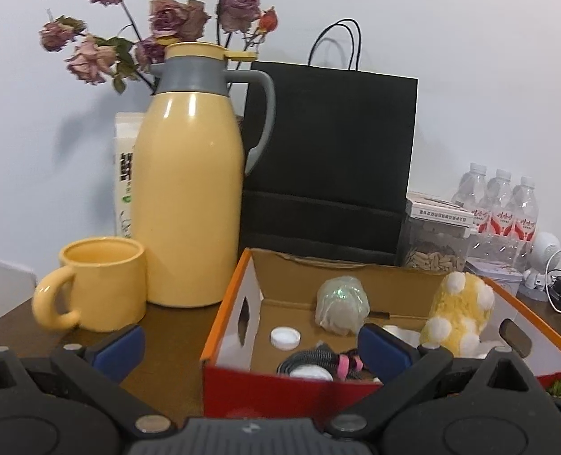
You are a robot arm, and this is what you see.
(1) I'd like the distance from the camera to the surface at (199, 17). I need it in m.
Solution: 0.363 metres.
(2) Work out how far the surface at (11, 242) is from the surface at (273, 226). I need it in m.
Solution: 0.737 metres.
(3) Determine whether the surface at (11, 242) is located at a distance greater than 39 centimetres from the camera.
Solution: Yes.
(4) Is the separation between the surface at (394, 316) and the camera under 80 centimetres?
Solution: Yes.
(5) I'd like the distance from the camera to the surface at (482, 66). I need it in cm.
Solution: 50.2 centimetres.
